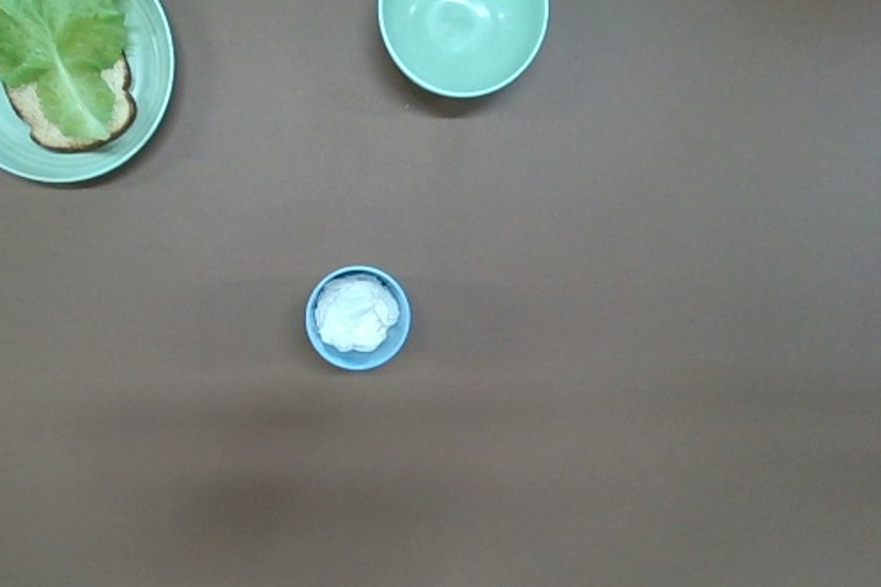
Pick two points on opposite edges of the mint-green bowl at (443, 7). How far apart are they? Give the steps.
True size ≈ 13.3 cm
Edge pixels: (379, 7), (547, 7)
Size in pixels = 547 - 379 = 168 px
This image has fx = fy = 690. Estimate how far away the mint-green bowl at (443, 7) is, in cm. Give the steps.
Distance = focal length × true size / size in pixels = 690 × 13.3 / 168 = 54.6 cm
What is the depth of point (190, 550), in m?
0.649
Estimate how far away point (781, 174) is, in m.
0.611
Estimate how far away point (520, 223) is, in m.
0.611
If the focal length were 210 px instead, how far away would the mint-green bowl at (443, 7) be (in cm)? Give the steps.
Distance = focal length × true size / size in pixels = 210 × 13.3 / 168 = 16.6 cm
